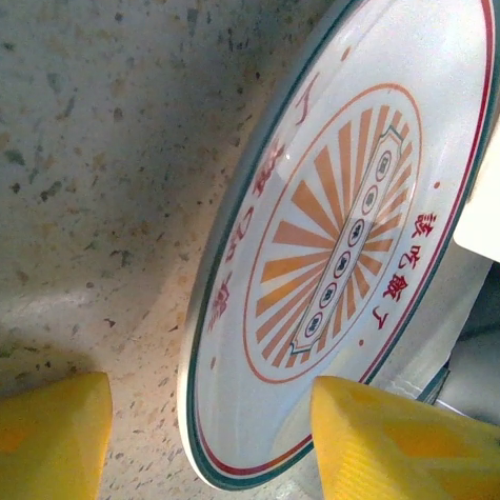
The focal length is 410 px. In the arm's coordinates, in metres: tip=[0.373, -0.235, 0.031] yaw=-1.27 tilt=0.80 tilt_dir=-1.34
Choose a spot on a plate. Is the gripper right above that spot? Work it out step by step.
Plate: pixel (350, 186)
Spot straight below the gripper: (157, 355)
Gap right in the picture ≈ 0.071 m
Gap up in the picture ≈ 0.029 m
Picture right, in the arm's axes = (cos(yaw), sin(yaw)) = (cos(-1.27), sin(-1.27)) = (0.296, -0.955)
Picture up, in the arm's axes = (-sin(yaw), cos(yaw)) = (0.955, 0.296)
Move = gap right × picture right + gap up × picture up = 0.071 × (0.296, -0.955) + 0.029 × (0.955, 0.296) = (0.049, -0.059) m
Goal = tip + move = (0.373, -0.235) + (0.049, -0.059) = (0.422, -0.294) m
Length of the move = √(0.049² + (-0.059)²) = 0.077 m
Lined up (within 0.02 m)? 0.077 ≥ 0.02, so no
